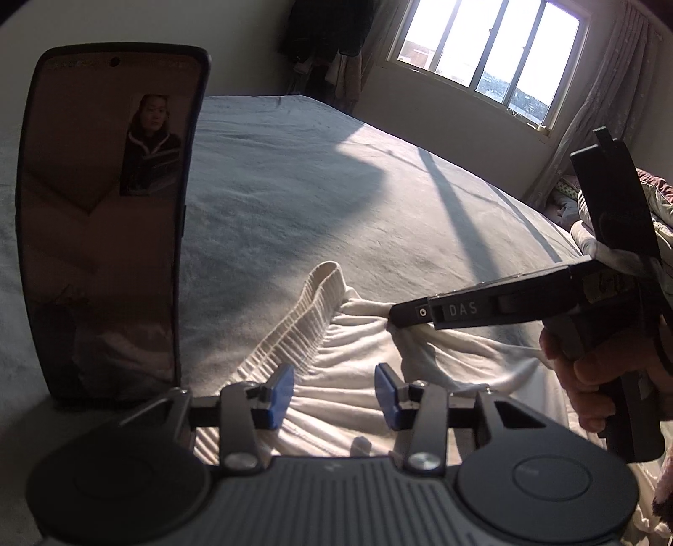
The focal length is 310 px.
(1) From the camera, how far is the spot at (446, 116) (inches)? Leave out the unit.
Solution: 78.0
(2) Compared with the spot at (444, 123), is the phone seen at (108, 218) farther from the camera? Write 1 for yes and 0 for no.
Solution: 0
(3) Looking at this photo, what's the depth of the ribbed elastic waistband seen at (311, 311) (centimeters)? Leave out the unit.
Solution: 20.0
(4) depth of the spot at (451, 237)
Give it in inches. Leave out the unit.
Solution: 17.7
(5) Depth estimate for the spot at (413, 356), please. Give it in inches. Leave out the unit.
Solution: 8.2
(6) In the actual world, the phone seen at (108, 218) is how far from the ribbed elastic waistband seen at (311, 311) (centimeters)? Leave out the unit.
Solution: 13.3
